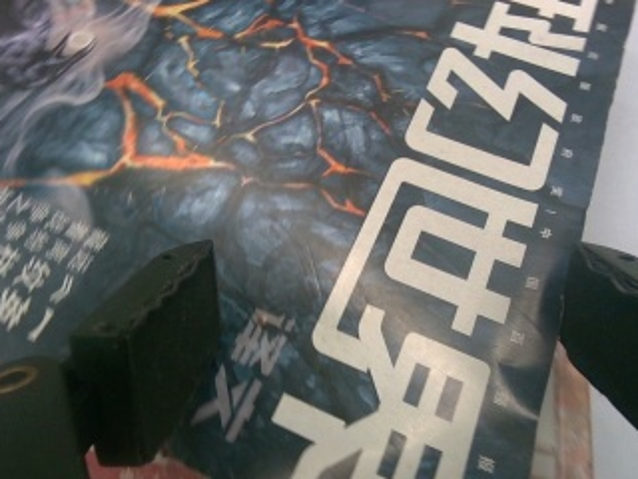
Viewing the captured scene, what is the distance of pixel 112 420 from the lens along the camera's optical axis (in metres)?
0.063

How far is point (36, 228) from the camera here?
10.3 centimetres

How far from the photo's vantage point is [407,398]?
8.2cm

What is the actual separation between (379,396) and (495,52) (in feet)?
0.316

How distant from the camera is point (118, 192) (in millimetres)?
104

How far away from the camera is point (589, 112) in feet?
0.340

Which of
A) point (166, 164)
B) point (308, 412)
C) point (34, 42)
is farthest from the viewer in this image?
point (34, 42)

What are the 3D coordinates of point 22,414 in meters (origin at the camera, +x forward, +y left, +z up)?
(0.053, 0.035, -0.020)

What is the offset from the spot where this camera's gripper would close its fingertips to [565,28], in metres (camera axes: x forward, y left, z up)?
(0.008, -0.054, 0.069)

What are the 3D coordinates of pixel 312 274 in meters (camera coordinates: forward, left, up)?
(0.093, 0.001, -0.007)

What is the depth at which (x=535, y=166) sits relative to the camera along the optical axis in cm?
9.8

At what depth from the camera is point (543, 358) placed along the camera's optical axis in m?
0.082

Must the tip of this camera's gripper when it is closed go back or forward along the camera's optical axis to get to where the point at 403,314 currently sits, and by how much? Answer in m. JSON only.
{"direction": "back", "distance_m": 0.023}

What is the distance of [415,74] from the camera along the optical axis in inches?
4.49

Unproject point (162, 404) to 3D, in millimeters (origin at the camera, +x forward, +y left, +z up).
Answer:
(69, 24, -26)

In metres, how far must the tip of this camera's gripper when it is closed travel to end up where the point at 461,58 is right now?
0.062

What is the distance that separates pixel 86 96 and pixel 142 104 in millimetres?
16

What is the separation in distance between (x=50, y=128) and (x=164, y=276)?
66 millimetres

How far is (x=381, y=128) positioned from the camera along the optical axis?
0.106 metres

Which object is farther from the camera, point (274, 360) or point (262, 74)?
point (262, 74)

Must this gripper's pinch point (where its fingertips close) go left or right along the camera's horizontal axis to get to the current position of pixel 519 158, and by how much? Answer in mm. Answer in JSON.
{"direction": "right", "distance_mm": 30}

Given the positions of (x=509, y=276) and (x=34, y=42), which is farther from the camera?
(x=34, y=42)

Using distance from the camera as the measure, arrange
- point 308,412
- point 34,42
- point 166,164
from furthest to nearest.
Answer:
1. point 34,42
2. point 166,164
3. point 308,412

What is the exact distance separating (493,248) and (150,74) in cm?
10.0

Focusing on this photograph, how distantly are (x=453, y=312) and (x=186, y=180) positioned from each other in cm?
6.7

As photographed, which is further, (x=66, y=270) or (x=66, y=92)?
(x=66, y=92)

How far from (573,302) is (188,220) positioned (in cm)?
8.3
